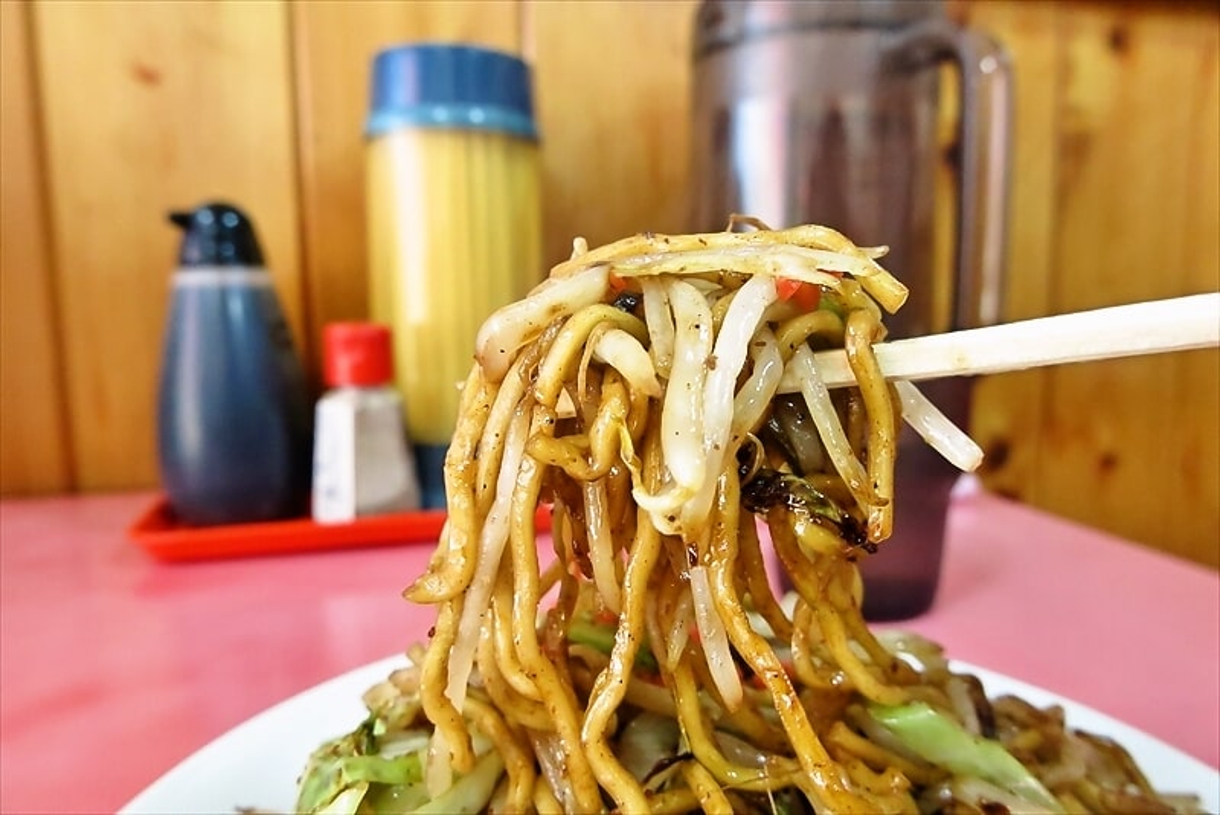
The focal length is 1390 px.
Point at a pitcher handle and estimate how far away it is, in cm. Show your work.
Pixel: (975, 157)
Opposite edges: (956, 26), (990, 322)
Apparent span = √((990 − 956)² + (322 − 26)²) = 298 px
Actual span ≈ 12.8 cm
Depth = focal length × actual span ÷ apparent span = 1390 × 12.8 ÷ 298 = 59.7 cm
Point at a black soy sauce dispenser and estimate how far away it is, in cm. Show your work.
Pixel: (231, 383)
Opposite edges: (212, 203), (243, 521)
Apparent span = √((243 − 212)² + (521 − 203)²) = 320 px
Actual span ≈ 13.1 cm
Depth = focal length × actual span ÷ apparent span = 1390 × 13.1 ÷ 320 = 56.9 cm
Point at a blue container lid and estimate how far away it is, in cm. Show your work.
Pixel: (450, 90)
Opposite edges: (372, 86), (531, 95)
Apparent span = √((531 − 372)² + (95 − 86)²) = 159 px
Actual span ≈ 6.8 cm
Depth = focal length × actual span ÷ apparent span = 1390 × 6.8 ÷ 159 = 59.4 cm
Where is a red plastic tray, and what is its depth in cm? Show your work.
Pixel: (284, 533)
Opposite edges: (128, 536), (549, 527)
Apparent span = √((549 − 128)² + (536 − 527)²) = 421 px
Actual span ≈ 17.1 cm
Depth = focal length × actual span ÷ apparent span = 1390 × 17.1 ÷ 421 = 56.5 cm
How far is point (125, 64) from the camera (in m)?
0.62
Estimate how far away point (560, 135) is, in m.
0.67
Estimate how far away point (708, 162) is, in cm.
58.9
